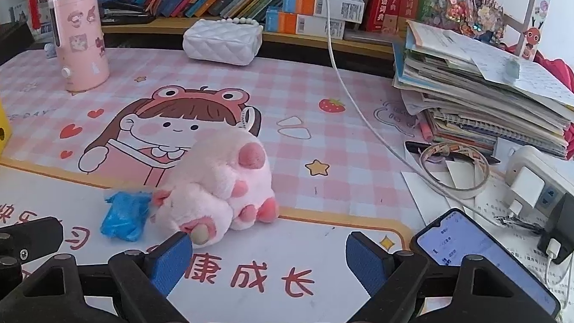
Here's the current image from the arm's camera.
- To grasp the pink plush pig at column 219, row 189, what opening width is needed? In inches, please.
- 3.9 in
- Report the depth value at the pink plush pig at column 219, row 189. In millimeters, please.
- 225 mm
